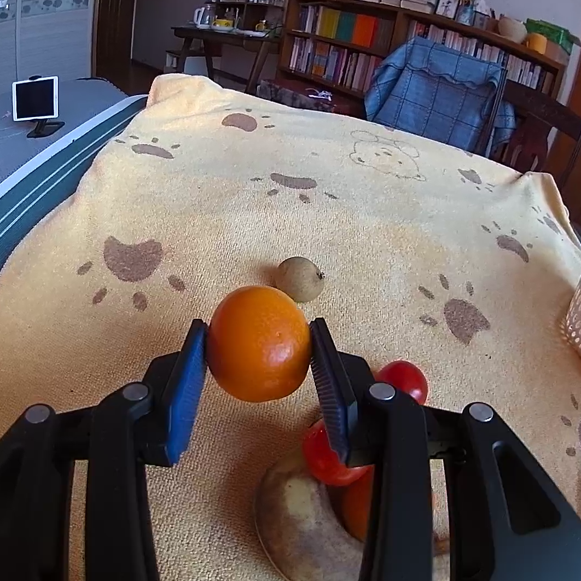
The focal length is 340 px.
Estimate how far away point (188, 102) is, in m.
0.40
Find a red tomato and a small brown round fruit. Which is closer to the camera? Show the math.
Red tomato: at (323, 462), depth ≈ 9.8 cm
Small brown round fruit: at (299, 279), depth ≈ 18.7 cm
Comparison: 9.8 < 18.7
Closer to the camera: red tomato
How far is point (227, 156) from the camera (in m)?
0.33
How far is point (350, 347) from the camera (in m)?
0.18
